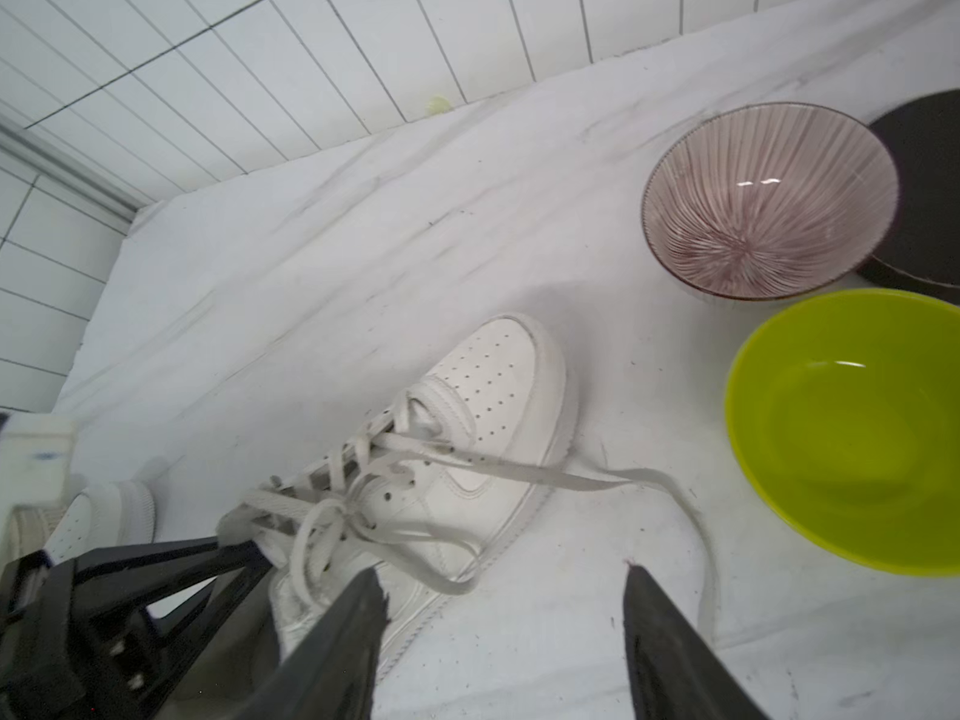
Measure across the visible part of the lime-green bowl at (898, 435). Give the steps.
Physical span ≈ 11.2 cm
Opposite edges: (851, 561), (951, 305)
Span in the image = √((951 − 851)² + (561 − 305)²) = 275 px
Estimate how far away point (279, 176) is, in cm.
51.8
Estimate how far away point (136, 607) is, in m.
0.179
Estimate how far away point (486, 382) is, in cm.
23.5
